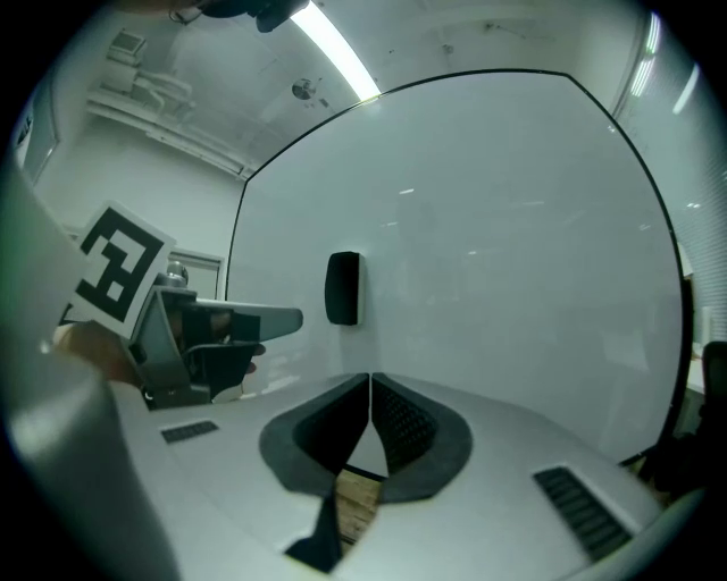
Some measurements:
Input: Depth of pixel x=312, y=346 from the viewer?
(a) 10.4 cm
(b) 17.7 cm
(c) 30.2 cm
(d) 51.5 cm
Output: c
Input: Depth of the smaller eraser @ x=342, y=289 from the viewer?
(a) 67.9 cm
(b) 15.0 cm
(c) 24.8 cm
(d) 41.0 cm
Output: c
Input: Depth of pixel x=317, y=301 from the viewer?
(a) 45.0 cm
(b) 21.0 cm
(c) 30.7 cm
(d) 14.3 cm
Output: c
